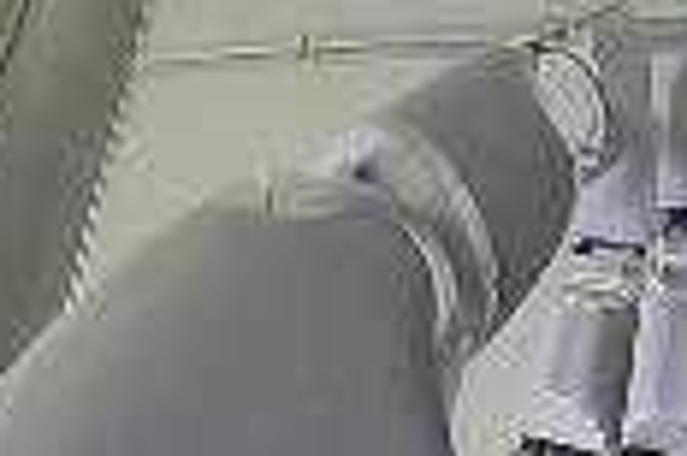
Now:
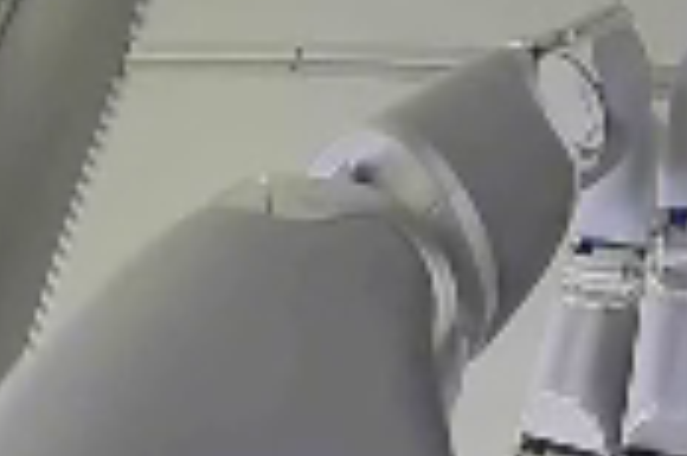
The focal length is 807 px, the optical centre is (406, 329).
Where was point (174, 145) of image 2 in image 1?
[188, 143]
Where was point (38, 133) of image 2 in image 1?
[51, 147]
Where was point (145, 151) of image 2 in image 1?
[159, 152]
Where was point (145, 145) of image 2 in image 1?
[159, 146]
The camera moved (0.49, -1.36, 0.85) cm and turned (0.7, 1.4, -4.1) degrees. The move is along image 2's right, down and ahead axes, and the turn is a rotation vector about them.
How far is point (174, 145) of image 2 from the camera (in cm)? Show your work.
Same point in image 1: (188, 143)
Lens distortion: too large to triangulate
Estimated depth ≈ 125.3 cm
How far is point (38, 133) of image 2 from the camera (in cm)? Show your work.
Same point in image 1: (51, 147)
Lens distortion: too large to triangulate
Estimated depth ≈ 163.1 cm
